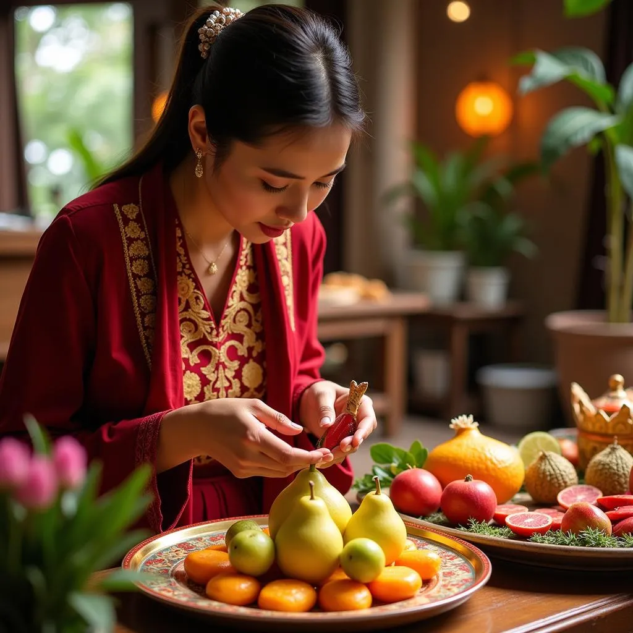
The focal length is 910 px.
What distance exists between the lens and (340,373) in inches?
220

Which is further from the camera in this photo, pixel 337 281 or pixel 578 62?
pixel 337 281

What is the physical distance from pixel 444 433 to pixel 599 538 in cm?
402

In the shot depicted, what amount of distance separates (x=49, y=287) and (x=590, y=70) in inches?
132

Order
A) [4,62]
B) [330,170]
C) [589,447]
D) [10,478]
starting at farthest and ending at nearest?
[4,62], [589,447], [330,170], [10,478]

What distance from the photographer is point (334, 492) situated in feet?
3.41

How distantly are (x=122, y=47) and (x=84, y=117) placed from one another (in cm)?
69

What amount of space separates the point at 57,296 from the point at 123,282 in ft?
0.36

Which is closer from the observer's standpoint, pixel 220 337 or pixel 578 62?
pixel 220 337

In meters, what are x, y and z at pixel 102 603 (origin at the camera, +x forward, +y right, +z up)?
(0.65, -0.15, -0.21)

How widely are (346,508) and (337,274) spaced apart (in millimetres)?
4045

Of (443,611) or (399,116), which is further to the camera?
(399,116)

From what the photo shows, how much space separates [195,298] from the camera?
1436mm

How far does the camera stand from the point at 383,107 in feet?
18.2

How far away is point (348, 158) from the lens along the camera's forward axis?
5.94 m

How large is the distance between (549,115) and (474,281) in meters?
1.13

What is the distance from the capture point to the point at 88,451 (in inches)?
48.5

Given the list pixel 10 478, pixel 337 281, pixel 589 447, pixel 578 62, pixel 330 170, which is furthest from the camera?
pixel 337 281

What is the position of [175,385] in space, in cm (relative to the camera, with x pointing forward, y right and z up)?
(133, -21, -10)

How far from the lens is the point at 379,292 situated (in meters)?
4.78

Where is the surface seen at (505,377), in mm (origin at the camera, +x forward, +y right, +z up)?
(5305, 1102, -355)

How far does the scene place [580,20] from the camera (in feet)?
17.3

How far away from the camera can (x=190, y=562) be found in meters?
0.98
